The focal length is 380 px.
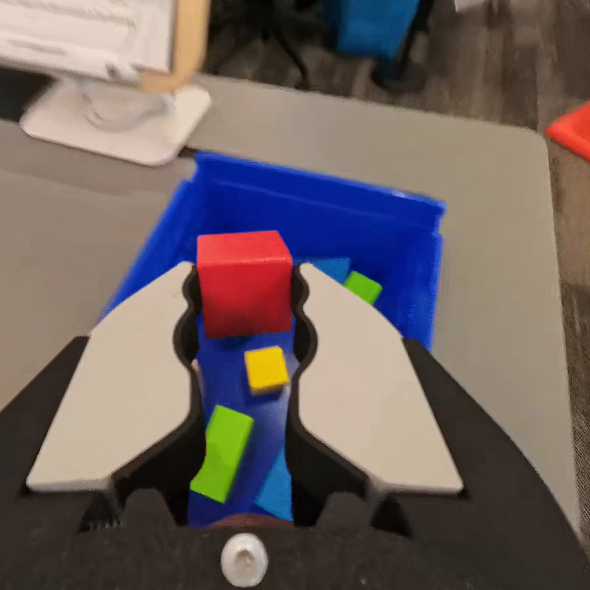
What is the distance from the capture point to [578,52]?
1967mm

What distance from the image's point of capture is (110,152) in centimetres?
45.9

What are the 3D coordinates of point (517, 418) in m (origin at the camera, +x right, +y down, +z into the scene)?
(0.180, 0.101, 0.338)

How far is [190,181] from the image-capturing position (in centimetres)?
31.2

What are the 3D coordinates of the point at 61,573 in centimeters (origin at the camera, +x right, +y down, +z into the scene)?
(-2.9, 3.5, 4.4)

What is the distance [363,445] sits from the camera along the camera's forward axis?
0.229ft

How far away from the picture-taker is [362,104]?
548mm

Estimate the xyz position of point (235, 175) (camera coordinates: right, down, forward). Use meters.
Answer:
(-0.055, -0.106, 0.334)

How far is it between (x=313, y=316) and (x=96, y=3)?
0.396m

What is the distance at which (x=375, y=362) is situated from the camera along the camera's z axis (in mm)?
89

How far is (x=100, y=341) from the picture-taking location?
0.281 feet

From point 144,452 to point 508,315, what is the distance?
395 millimetres

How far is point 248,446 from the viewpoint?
0.992ft

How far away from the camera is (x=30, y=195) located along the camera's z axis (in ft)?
1.369
